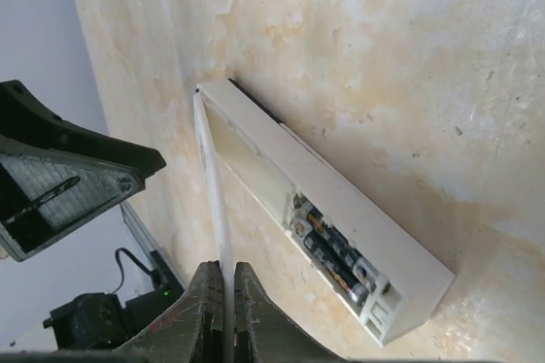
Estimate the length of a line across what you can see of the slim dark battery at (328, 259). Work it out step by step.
True size ≈ 3.1 cm
Edges: (306, 234), (364, 299)
Apparent size = √((364 − 306)² + (299 − 234)²) = 87 px
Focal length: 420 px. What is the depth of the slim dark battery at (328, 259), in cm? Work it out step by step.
Distance = focal length × true size ÷ apparent size = 420 × 3.1 ÷ 87 = 15.0 cm
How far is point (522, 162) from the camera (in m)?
0.103
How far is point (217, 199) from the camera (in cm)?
16.2
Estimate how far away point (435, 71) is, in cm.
11.7
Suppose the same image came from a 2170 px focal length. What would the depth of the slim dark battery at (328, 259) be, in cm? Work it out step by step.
Distance = focal length × true size ÷ apparent size = 2170 × 3.1 ÷ 87 = 77.3 cm
